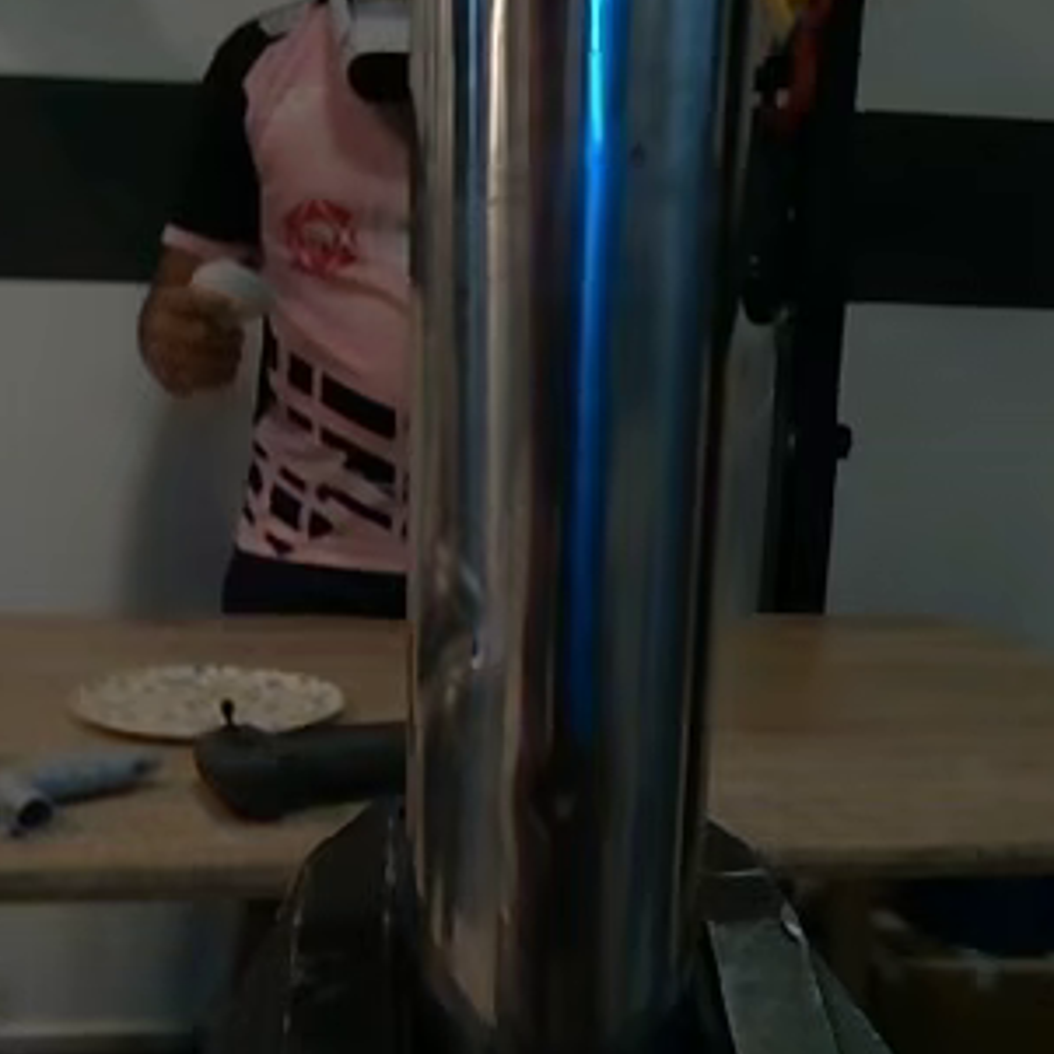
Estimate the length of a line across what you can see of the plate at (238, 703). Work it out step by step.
True size: about 16.4 cm
Edge pixels: (71, 703), (341, 703)
Size in the image = 341 - 71 = 270 px
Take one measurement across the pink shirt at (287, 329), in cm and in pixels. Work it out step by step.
True size: about 44.3 cm
Edge pixels: (287, 12), (287, 558)
Size in the image = 558 - 12 = 546 px
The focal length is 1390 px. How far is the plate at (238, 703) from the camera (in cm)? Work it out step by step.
Depth = focal length * true size / size in the image = 1390 * 16.4 / 270 = 84.4 cm
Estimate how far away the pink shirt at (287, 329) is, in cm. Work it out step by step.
Depth = focal length * true size / size in the image = 1390 * 44.3 / 546 = 112.8 cm
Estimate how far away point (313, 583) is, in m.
1.156
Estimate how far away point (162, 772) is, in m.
0.734
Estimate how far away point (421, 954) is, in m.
0.075
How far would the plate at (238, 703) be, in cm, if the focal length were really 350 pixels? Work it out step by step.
Depth = focal length * true size / size in the image = 350 * 16.4 / 270 = 21.3 cm
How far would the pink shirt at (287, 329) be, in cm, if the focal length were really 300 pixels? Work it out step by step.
Depth = focal length * true size / size in the image = 300 * 44.3 / 546 = 24.3 cm
